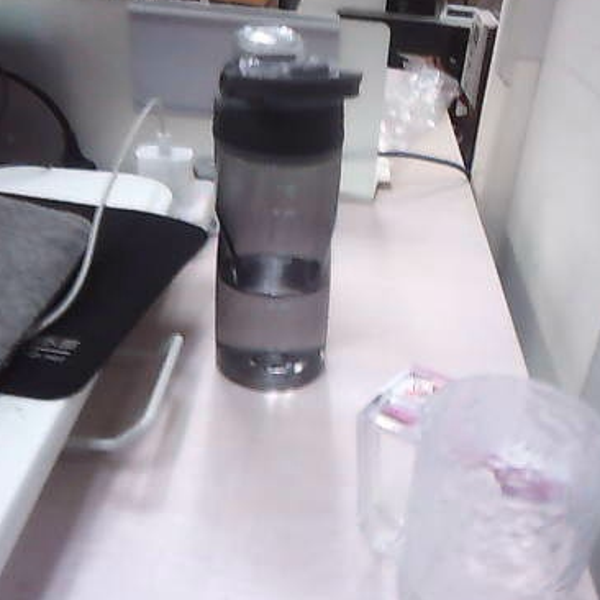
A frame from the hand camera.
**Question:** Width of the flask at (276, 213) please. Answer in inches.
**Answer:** About 2.7 inches

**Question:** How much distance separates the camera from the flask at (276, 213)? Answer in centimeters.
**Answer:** About 40.9 centimeters

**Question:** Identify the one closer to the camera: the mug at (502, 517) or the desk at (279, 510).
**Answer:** The mug

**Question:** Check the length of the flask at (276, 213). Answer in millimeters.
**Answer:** About 205 millimeters

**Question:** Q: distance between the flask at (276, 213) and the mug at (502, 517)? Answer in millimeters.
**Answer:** About 211 millimeters

